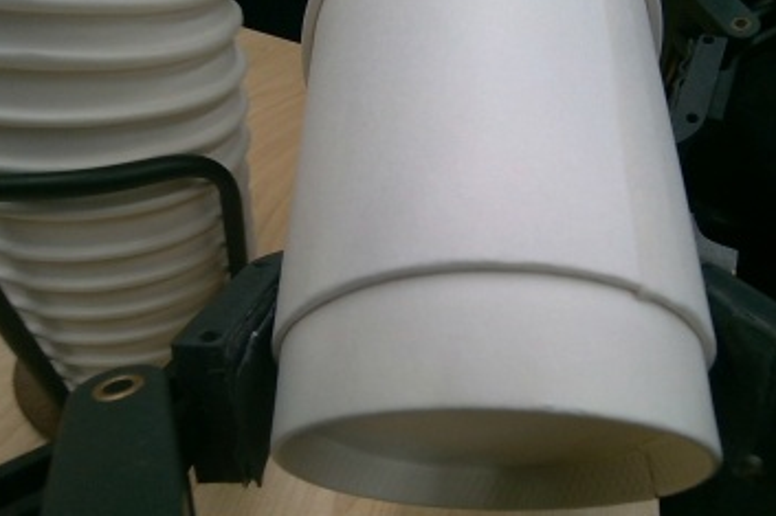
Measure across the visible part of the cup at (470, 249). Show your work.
Real size ≈ 6.0 cm
Opposite edges: (286, 249), (695, 249)
Size in pixels = 695 − 286 = 409 px
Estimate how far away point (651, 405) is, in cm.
5.5
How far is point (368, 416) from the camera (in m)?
0.054
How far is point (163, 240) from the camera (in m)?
0.140
